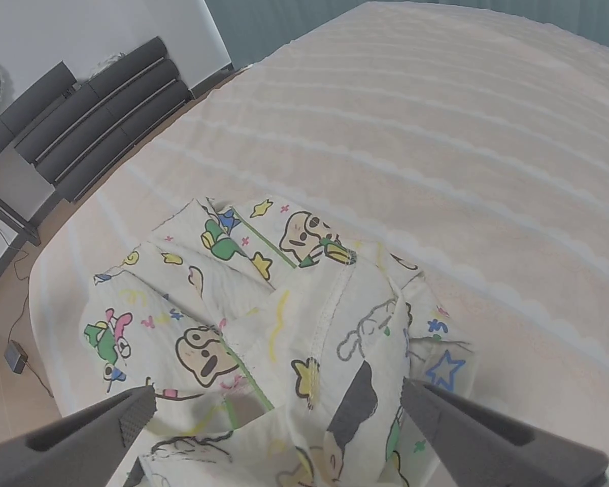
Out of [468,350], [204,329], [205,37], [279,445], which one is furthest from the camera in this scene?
[205,37]

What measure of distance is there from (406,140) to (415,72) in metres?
0.214

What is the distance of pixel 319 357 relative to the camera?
11.8cm

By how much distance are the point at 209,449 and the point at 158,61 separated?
87.20 inches

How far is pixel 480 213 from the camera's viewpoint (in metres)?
0.209

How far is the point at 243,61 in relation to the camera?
6.208 feet

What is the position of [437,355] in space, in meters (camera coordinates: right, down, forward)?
(0.079, 0.064, 0.139)

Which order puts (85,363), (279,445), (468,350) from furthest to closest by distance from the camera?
(85,363), (468,350), (279,445)

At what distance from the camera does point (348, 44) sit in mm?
542

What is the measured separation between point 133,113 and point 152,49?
487 mm

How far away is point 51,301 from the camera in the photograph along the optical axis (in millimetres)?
257

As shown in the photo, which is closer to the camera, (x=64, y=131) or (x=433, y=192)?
(x=433, y=192)

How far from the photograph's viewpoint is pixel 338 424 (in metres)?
0.099

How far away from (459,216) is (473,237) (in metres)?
0.023

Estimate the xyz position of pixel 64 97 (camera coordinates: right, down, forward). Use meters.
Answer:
(-1.424, -0.930, 1.085)

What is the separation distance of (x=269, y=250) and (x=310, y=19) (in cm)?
183.3

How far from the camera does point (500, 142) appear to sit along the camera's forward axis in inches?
10.03

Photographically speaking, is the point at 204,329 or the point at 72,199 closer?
the point at 204,329

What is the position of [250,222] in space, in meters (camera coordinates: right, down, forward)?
(-0.044, -0.018, 0.215)

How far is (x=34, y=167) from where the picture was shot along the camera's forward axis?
105.7 centimetres

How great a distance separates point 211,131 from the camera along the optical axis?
408 millimetres

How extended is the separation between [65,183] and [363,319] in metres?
1.918

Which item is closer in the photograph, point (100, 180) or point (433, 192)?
point (433, 192)
